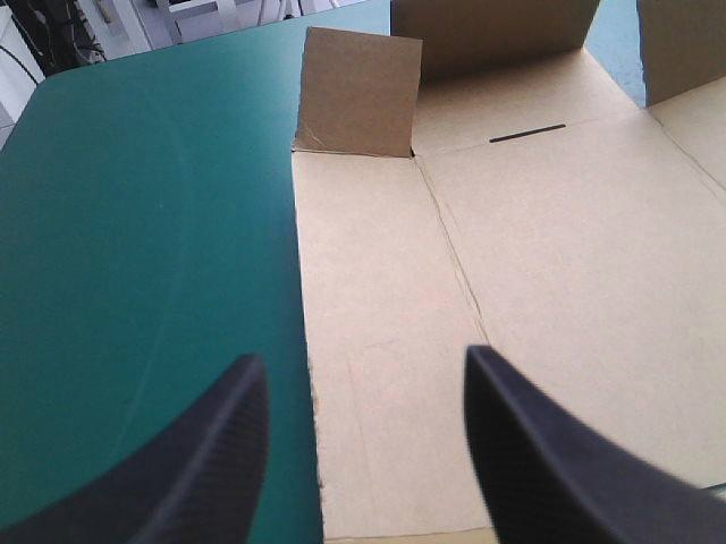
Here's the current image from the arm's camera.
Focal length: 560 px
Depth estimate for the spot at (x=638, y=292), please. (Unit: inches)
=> approx. 12.6 inches
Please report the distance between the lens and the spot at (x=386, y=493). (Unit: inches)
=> approx. 9.6 inches
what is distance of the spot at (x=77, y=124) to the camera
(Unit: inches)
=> approx. 23.0 inches
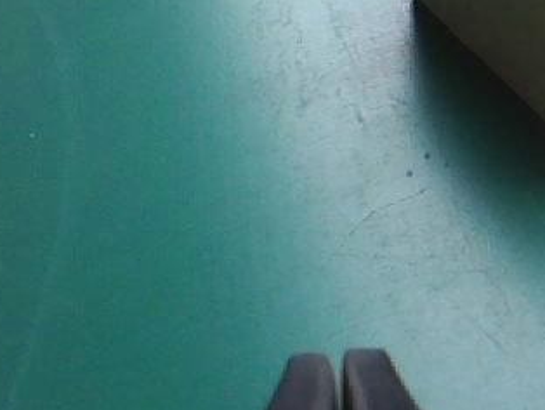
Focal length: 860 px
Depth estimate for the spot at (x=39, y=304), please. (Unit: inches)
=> approx. 14.7 inches
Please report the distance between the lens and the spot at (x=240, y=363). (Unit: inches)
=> approx. 12.9 inches
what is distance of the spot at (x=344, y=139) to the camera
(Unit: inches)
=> approx. 15.9 inches
